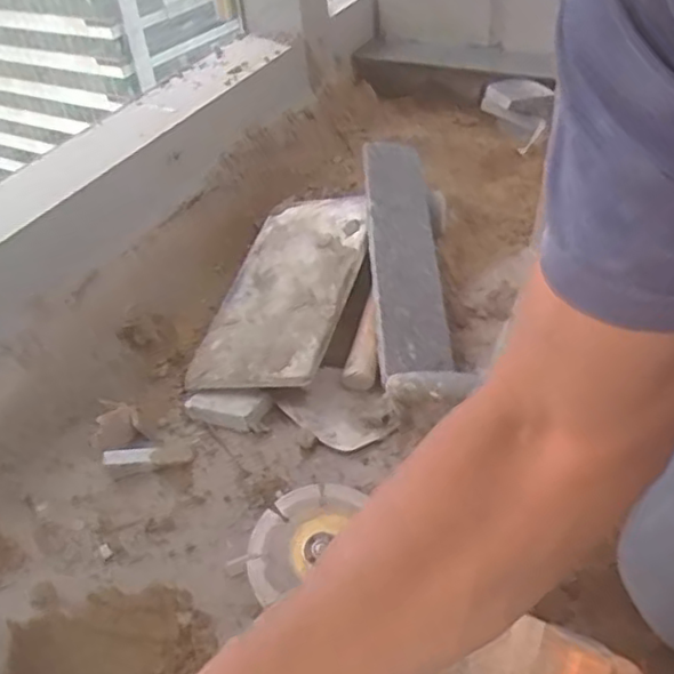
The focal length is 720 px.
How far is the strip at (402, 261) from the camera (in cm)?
85.4
